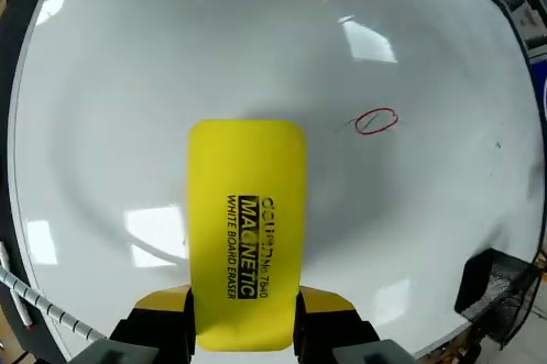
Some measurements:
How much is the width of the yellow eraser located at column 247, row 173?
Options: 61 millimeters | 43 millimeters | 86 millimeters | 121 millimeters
43 millimeters
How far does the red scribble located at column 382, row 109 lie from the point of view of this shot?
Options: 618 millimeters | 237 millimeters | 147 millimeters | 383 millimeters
147 millimeters
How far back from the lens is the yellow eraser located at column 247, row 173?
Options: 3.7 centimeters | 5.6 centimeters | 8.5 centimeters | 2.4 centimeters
8.5 centimeters
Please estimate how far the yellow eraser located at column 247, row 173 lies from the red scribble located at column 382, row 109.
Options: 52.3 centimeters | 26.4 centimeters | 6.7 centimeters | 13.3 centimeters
13.3 centimeters
